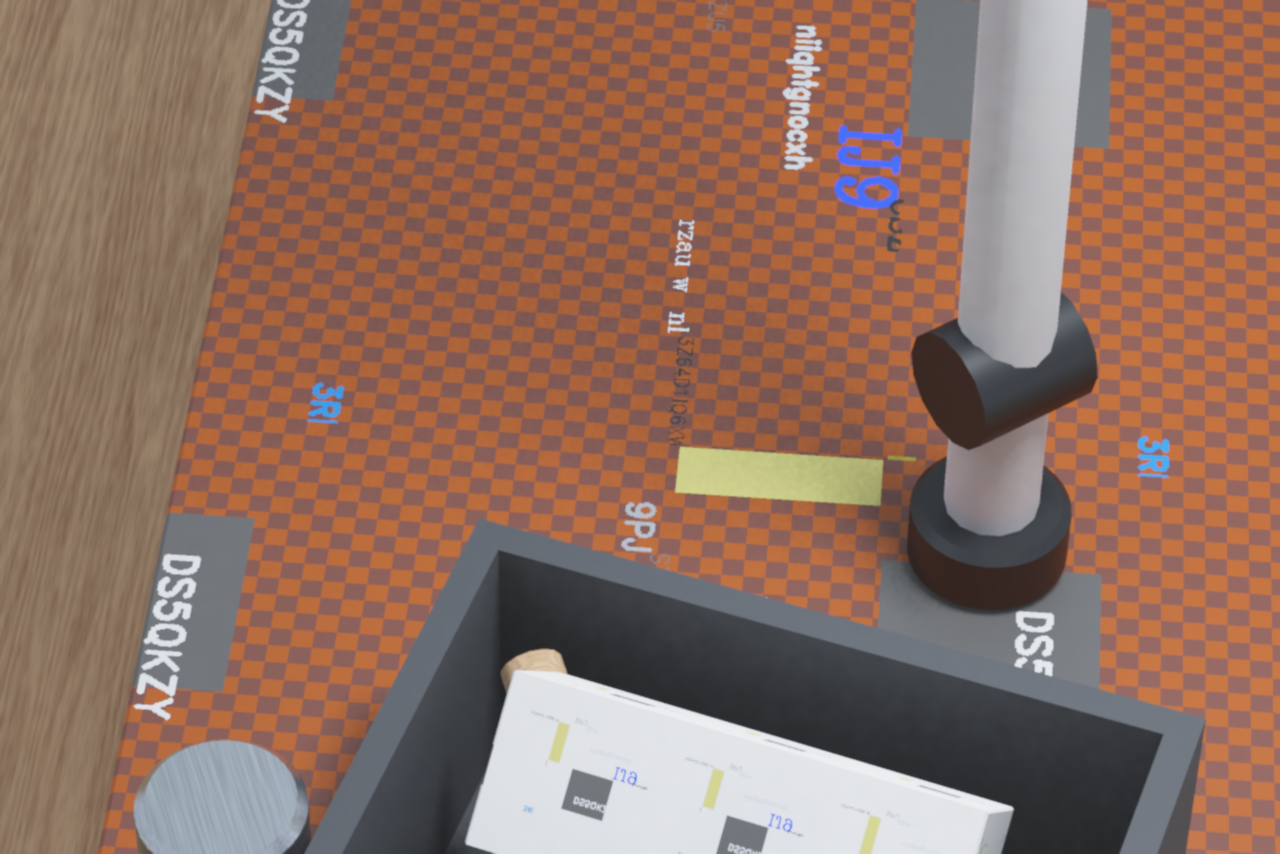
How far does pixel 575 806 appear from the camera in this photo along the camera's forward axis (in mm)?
1749

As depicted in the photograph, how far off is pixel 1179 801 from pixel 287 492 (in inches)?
17.94

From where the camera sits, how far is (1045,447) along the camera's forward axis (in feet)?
6.792

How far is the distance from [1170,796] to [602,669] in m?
0.248

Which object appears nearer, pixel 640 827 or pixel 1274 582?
pixel 640 827

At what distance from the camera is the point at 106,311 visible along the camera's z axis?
3.223 metres

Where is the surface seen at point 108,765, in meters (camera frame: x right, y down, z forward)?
(-0.334, 0.212, 2.947)

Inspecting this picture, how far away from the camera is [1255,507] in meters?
2.047

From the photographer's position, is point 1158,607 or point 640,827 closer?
point 640,827

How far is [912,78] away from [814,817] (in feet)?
1.956

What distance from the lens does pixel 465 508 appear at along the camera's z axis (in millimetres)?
2042

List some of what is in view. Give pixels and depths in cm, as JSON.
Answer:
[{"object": "box", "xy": [696, 786], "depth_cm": 174.0}]

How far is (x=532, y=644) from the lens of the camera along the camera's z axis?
189.9cm

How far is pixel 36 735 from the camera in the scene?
296.3 cm

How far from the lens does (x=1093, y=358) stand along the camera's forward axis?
1.929 m

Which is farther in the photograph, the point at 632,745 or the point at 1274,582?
the point at 1274,582

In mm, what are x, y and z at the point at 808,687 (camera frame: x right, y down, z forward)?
(67, 103, 1857)

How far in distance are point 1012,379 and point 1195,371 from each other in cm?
21.4
